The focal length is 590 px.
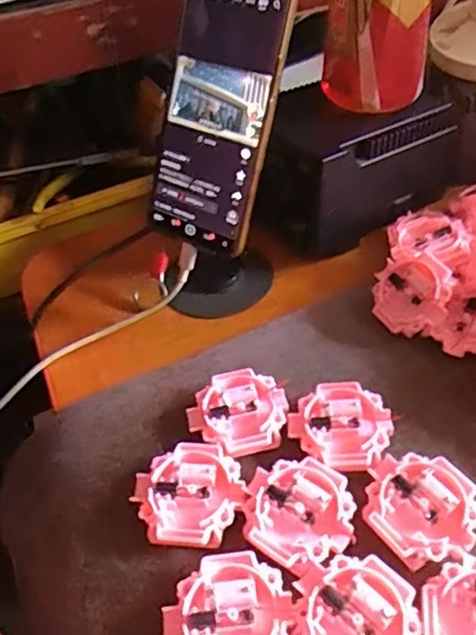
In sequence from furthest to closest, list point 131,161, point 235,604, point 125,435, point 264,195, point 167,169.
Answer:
point 131,161 > point 264,195 > point 167,169 > point 125,435 > point 235,604

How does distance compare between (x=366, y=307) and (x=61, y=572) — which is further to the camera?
(x=366, y=307)

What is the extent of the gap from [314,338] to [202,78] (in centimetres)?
18.0

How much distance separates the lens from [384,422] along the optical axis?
325mm

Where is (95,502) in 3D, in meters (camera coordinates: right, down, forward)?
(-0.076, 0.098, 0.327)

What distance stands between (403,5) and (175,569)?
14.60 inches

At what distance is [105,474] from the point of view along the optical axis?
33.6cm

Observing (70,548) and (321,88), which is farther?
(321,88)

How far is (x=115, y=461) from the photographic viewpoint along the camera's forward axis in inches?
13.38

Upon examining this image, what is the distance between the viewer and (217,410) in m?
0.34

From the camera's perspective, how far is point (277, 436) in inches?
13.03

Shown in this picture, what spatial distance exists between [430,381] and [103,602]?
0.22 meters

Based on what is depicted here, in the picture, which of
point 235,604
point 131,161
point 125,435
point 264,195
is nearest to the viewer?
point 235,604

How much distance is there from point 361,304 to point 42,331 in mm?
225

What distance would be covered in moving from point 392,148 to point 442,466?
232 mm

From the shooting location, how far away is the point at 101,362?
1.332 ft

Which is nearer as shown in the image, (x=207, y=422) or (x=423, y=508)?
(x=423, y=508)

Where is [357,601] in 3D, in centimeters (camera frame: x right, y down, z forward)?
(5.2, 12.2, 26.2)

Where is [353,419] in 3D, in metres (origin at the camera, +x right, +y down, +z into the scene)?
(0.064, 0.056, 0.328)

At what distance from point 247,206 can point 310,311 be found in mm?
91

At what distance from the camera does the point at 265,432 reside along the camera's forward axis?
1.080 feet

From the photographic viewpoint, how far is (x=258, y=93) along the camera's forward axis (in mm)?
341

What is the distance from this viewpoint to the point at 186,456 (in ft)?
1.05
